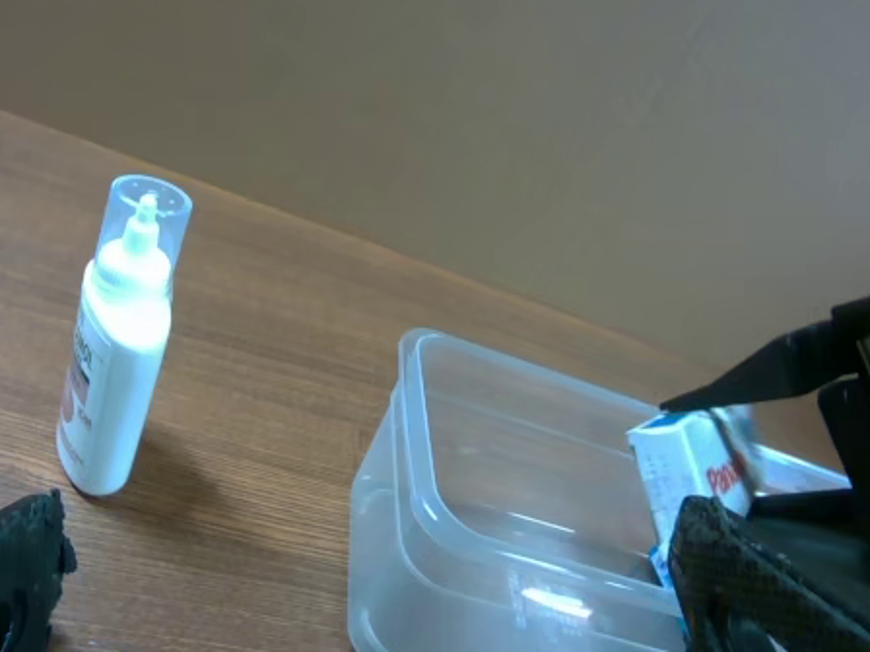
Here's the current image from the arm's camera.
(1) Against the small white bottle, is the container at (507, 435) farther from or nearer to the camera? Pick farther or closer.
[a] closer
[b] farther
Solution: [b] farther
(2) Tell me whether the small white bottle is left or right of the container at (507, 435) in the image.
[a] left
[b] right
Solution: [a] left
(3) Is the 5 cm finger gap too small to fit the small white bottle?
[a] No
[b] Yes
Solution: [a] No
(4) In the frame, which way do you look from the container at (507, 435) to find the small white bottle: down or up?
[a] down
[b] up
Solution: [b] up
